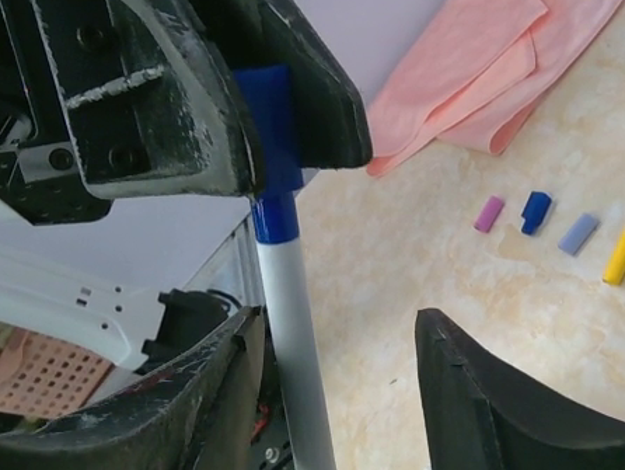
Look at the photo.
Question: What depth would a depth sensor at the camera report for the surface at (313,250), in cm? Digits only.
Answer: 65.3

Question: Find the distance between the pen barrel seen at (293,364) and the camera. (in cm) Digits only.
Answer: 11.7

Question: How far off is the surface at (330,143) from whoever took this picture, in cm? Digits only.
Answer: 9.6

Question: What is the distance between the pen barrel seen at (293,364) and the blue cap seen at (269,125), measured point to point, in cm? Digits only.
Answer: 5.0

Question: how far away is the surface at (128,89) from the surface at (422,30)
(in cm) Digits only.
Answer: 66.5

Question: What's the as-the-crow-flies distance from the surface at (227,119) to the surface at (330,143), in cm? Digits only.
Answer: 2.0

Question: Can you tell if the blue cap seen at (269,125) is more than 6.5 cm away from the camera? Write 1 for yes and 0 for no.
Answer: 1

